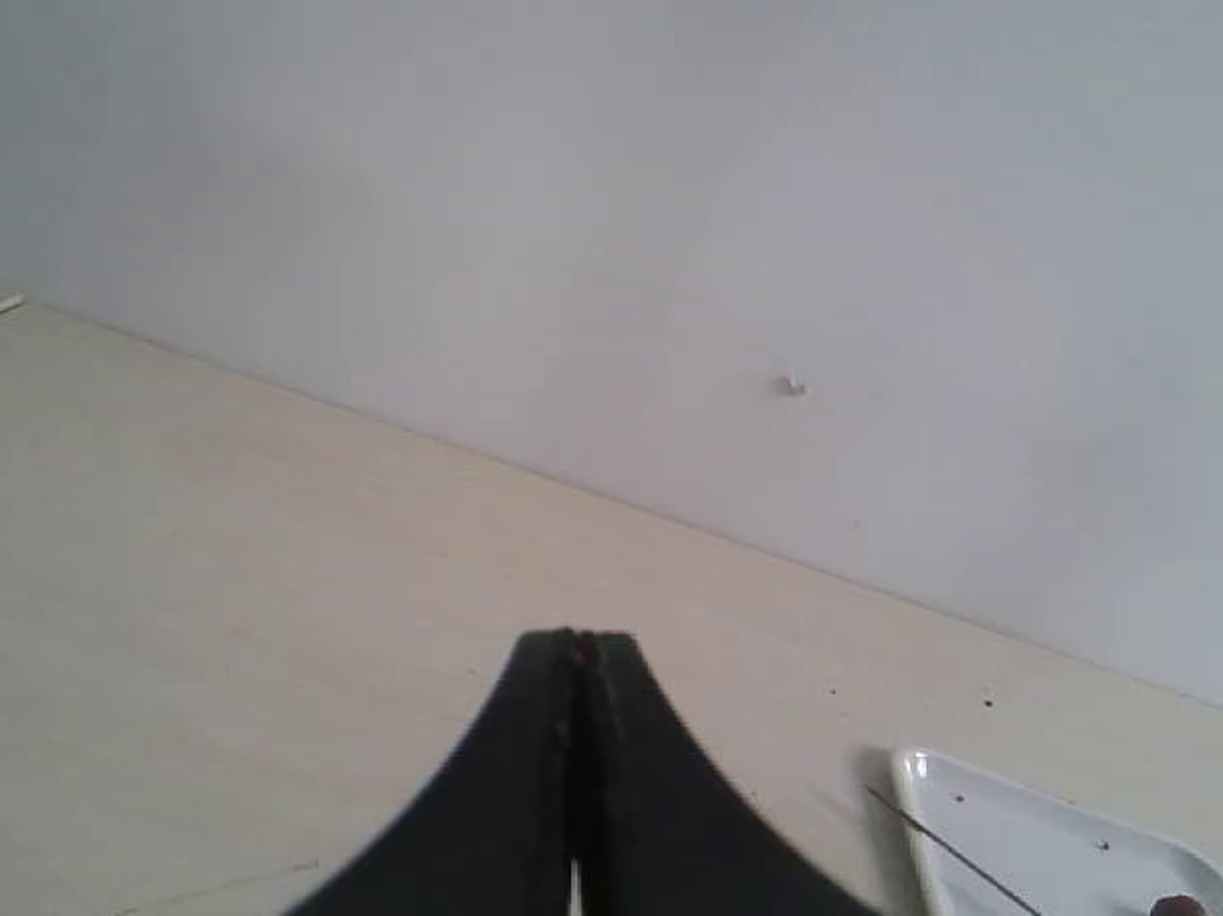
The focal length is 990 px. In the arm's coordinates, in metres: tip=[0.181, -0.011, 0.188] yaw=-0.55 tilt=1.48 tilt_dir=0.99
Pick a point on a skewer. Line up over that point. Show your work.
Skewer: at (981, 872)
Going straight down, the gripper lands: below the picture
Gap right in the picture ≈ 0.284 m
Gap up in the picture ≈ 0.243 m
Picture right, in the arm's axes = (cos(yaw), sin(yaw)) = (cos(-0.55), sin(-0.55)) = (0.853, -0.523)
Picture up, in the arm's axes = (-sin(yaw), cos(yaw)) = (0.523, 0.853)
Move = gap right * picture right + gap up * picture up = 0.284 * (0.853, -0.523) + 0.243 * (0.523, 0.853) = (0.369, 0.059) m
Target = tip + move = (0.181, -0.011) + (0.369, 0.059) = (0.550, 0.048) m
Length of the move = sqrt(0.369^2 + 0.059^2) = 0.374 m
Lined up already (within 0.02 m)? 0.374 >= 0.02, so no
